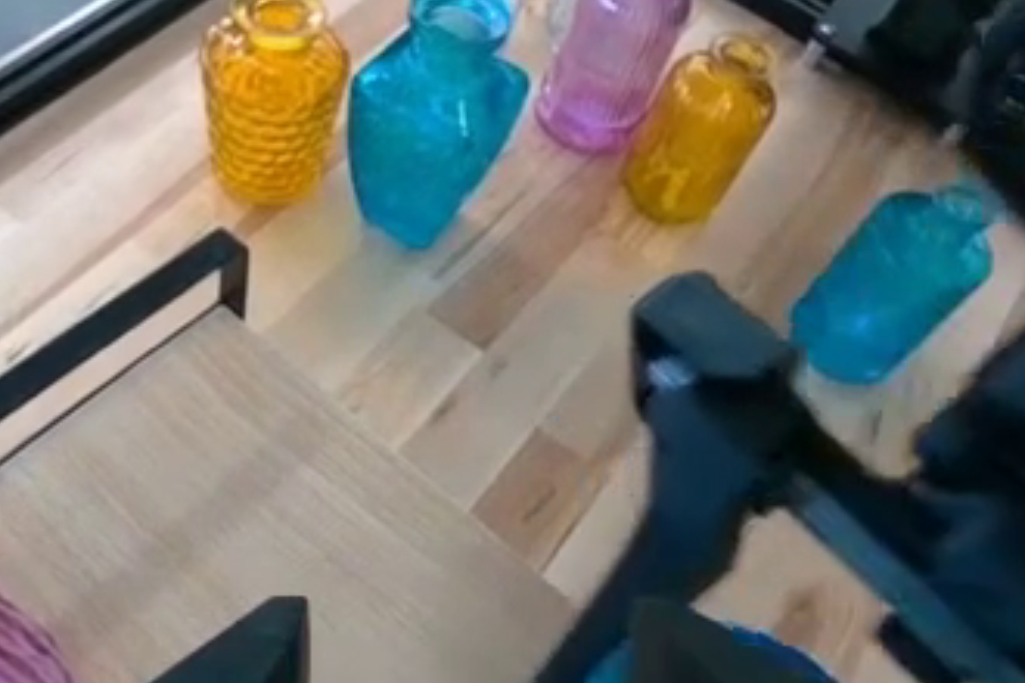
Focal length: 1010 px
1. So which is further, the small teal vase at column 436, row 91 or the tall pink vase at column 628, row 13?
The tall pink vase.
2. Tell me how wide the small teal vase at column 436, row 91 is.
2.9 inches.
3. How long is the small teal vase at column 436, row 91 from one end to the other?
4.9 inches.
